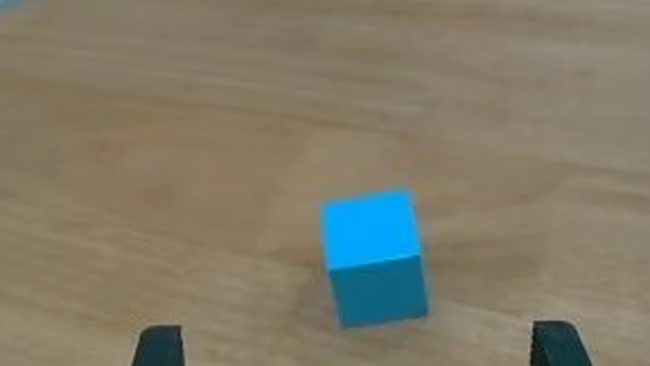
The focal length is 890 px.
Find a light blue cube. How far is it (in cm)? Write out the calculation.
Position in the image: (369, 231)
Opposite edges: (364, 197), (383, 322)
Span in pixels = sqrt((383 - 364)**2 + (322 - 197)**2) = 126 px
Actual span ~ 4.1 cm
Depth = focal length * actual span / span in pixels = 890 * 4.1 / 126 = 29.0 cm
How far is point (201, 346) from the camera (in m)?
0.30
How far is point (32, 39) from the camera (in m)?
0.48
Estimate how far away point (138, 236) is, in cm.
34.5
